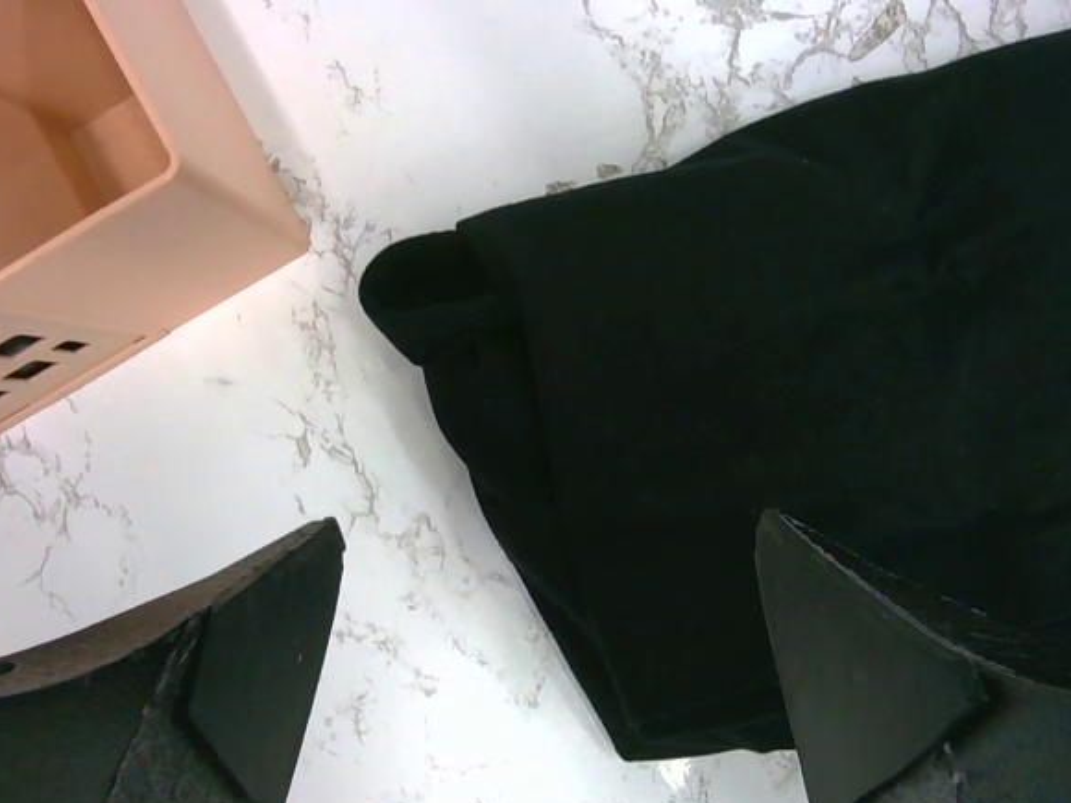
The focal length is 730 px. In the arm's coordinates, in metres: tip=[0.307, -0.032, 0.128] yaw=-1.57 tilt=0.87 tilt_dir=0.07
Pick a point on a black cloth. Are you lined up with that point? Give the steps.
Black cloth: pixel (852, 322)
Going straight down, the gripper lands at: (572, 500)
Gap right in the image: about 0.087 m
Gap up in the image: about 0.055 m
Image right, in the arm's axes = (cos(yaw), sin(yaw)) = (cos(-1.57), sin(-1.57)) = (0.001, -1.000)
Image up, in the arm's axes = (-sin(yaw), cos(yaw)) = (1.000, 0.001)
Move = gap right * image right + gap up * image up = 0.087 * (0.001, -1.000) + 0.055 * (1.000, 0.001) = (0.055, -0.087) m
Goal = tip + move = (0.307, -0.032) + (0.055, -0.087) = (0.362, -0.119) m
Distance to move = sqrt(0.055^2 + (-0.087)^2) = 0.103 m
Lined up (within 0.02 m)? 0.103 >= 0.02, so no
